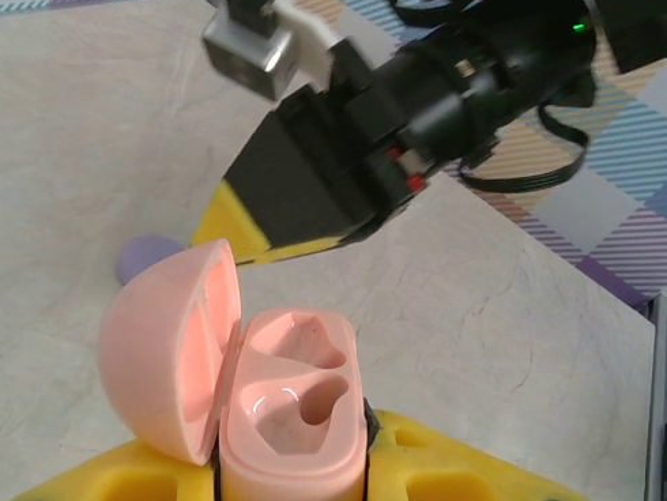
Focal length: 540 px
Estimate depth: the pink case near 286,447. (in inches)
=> 2.9 in
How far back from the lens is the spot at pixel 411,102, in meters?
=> 0.227 m
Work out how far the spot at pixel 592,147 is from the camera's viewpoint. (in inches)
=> 25.3 in
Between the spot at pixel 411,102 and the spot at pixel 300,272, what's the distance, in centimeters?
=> 22.8 cm
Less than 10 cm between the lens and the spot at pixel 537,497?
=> yes
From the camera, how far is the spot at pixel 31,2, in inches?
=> 21.7 in
